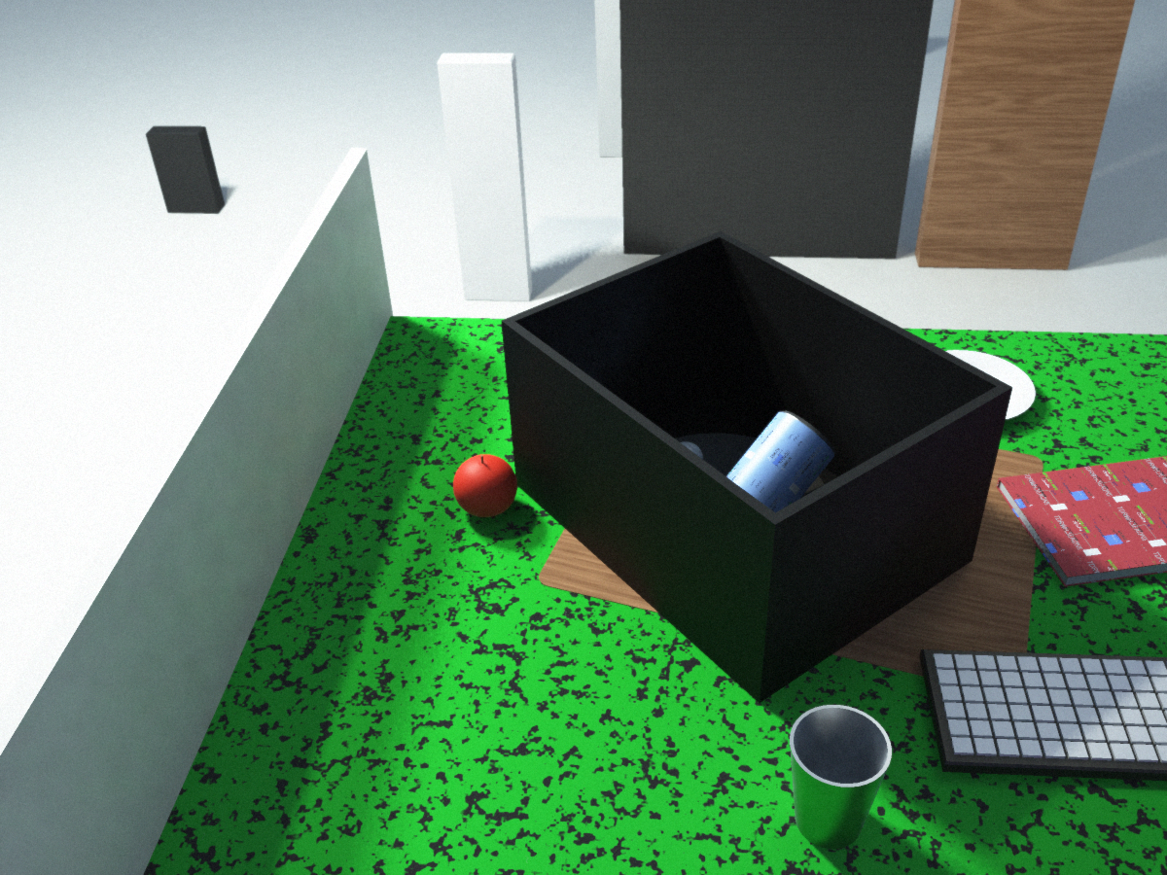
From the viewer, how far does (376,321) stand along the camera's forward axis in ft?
5.096

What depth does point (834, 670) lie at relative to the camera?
1.086 metres

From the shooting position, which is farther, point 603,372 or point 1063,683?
point 603,372

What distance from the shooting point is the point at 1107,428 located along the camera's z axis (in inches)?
53.58

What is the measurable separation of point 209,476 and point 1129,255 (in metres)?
2.808

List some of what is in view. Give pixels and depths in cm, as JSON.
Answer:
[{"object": "cup", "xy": [836, 758], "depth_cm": 95.5}]

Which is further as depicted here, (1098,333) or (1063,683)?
(1098,333)

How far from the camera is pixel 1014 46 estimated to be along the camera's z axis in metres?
2.724

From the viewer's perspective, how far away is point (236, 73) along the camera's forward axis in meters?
4.475

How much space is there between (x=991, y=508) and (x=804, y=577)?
366 millimetres

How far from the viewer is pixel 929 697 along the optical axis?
3.433ft

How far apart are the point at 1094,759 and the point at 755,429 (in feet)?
1.772

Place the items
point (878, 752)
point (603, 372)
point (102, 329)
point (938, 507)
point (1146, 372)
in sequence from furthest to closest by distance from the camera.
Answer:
point (102, 329)
point (1146, 372)
point (603, 372)
point (938, 507)
point (878, 752)

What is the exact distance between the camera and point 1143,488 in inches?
49.26

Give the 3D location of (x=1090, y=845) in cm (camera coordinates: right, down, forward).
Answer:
(41.0, 33.0, 93.2)

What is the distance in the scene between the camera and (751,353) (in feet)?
4.410

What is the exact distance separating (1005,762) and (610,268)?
232.1 centimetres

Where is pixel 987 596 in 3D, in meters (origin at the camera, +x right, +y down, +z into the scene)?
(0.404, 0.159, 1.153)
